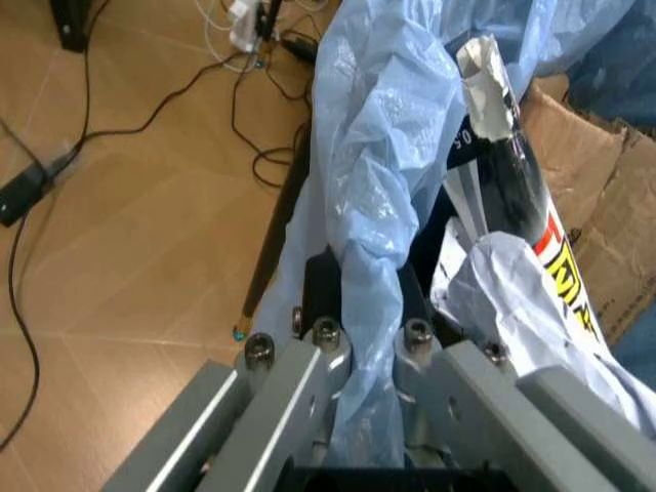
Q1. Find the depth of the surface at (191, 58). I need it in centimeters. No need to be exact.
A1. It's 114 centimeters away.

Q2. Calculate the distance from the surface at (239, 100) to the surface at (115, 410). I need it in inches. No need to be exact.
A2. It comes to 31 inches.

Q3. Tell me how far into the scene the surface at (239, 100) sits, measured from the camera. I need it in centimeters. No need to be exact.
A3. I'd estimate 114 centimeters.

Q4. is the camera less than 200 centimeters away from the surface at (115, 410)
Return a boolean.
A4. true

